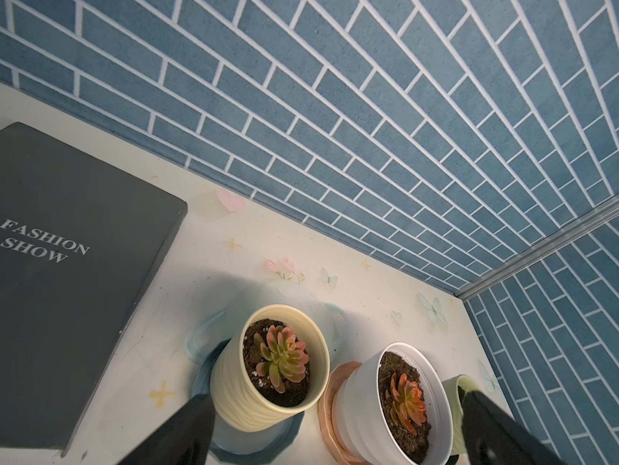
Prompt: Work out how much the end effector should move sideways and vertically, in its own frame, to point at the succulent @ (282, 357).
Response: The sideways and vertical offset from the gripper's axis to the succulent @ (282, 357) is 5.7cm left and 12.8cm down.

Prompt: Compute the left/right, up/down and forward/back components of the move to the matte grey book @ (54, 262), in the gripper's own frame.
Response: The gripper should go 27.2cm left, 3.6cm down and 15.3cm forward.

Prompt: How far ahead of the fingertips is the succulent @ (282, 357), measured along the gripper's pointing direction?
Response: Roughly 12.8cm.

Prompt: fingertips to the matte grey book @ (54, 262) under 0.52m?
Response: yes

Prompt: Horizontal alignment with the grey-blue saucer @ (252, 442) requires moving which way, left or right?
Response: Looks like left.

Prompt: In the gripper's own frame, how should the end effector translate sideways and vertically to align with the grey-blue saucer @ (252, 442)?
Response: Shift 9.7cm left and 22.6cm down.

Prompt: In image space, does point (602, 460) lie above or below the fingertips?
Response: In the camera image, point (602, 460) is below the fingertips.

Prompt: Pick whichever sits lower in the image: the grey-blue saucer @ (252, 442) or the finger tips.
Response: In the image, the grey-blue saucer @ (252, 442) appears lower than the finger tips.

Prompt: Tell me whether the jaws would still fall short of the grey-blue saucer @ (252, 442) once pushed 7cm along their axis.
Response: yes

